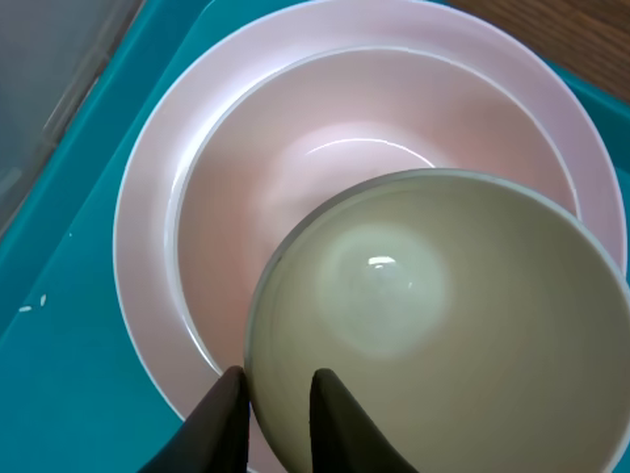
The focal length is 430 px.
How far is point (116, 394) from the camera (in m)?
0.188
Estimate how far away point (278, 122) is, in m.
0.176
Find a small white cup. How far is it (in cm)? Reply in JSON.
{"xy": [439, 327], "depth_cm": 14.0}
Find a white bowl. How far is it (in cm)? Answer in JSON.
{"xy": [466, 302], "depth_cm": 13.3}
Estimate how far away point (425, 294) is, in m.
0.140
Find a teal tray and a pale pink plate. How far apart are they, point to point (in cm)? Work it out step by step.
Teal tray: pixel (19, 381), depth ≈ 19.3 cm
Pale pink plate: pixel (142, 302), depth ≈ 16.9 cm
Gap in the image plane ≈ 7.6 cm
Depth gap = 19.3 − 16.9 = 2.4 cm
Straight-line distance = √(gap in the image plane² + depth gap²) = √(7.6² + 2.4²) = 8.0 cm
